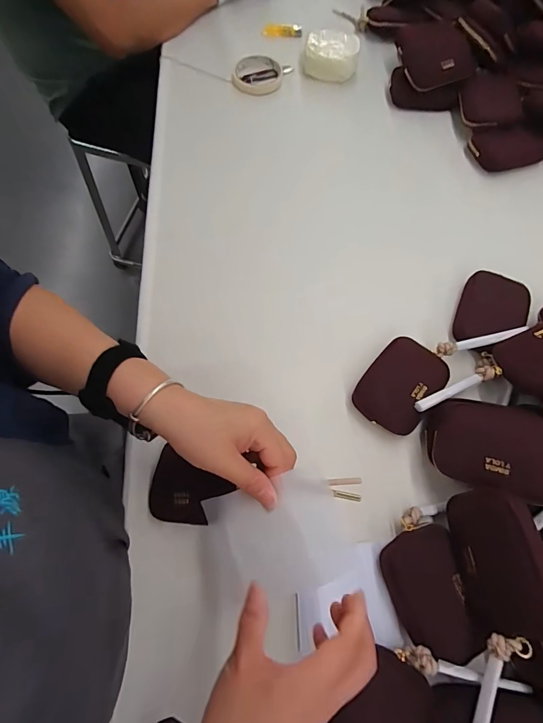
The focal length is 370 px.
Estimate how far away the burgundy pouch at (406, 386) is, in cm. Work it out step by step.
Edge pixels: (427, 348), (374, 422)
Physical size ≈ 11.0 cm
Apparent size = √((427 − 374)² + (422 − 348)²) = 91 px
Depth = focal length × physical size ÷ apparent size = 370 × 11.0 ÷ 91 = 44.7 cm
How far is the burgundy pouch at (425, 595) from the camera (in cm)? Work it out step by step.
Edge pixels: (412, 530), (459, 665)
Physical size ≈ 14.0 cm
Apparent size = √((459 − 412)² + (665 − 530)²) = 143 px
Depth = focal length × physical size ÷ apparent size = 370 × 14.0 ÷ 143 = 36.2 cm
